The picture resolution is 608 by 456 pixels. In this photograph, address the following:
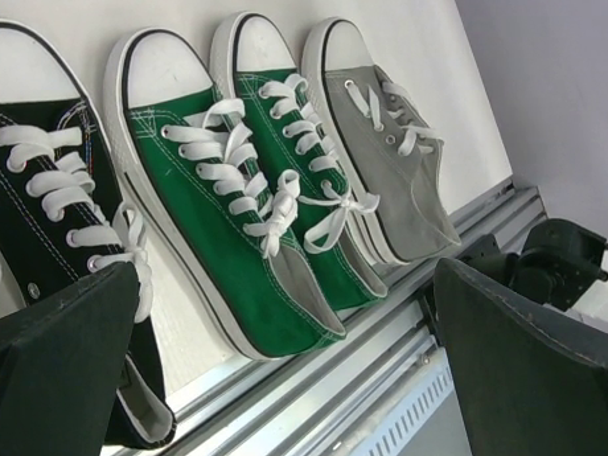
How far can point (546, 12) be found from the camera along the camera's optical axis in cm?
75.3

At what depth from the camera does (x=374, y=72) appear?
50.5 cm

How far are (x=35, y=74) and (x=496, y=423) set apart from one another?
0.284 meters

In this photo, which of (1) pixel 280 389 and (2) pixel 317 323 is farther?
(1) pixel 280 389

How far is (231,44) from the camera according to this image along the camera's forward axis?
1.297ft

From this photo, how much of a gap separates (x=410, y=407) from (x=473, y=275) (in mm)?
438

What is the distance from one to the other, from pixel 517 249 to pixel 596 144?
7.87 inches

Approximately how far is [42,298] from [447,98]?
1.926 ft

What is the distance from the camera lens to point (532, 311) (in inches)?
4.07

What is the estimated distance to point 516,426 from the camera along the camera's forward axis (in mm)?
99

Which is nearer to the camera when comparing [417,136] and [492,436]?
[492,436]

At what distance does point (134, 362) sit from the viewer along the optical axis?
281 mm

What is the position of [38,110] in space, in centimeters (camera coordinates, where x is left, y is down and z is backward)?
(14.7, -6.5, -27.5)

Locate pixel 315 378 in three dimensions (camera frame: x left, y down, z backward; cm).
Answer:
(-0.9, 12.8, -44.5)

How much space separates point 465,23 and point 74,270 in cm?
76.3

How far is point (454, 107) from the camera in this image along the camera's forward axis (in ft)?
2.334

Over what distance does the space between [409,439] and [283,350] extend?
0.723 feet

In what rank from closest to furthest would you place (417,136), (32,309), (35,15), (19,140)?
(32,309) < (19,140) < (35,15) < (417,136)

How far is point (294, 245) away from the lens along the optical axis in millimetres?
358

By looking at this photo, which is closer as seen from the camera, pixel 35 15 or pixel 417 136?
pixel 35 15

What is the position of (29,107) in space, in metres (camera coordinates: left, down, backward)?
(0.150, -0.066, -0.272)

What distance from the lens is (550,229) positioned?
21.87 inches

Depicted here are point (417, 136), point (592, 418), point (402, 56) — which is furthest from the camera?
point (402, 56)
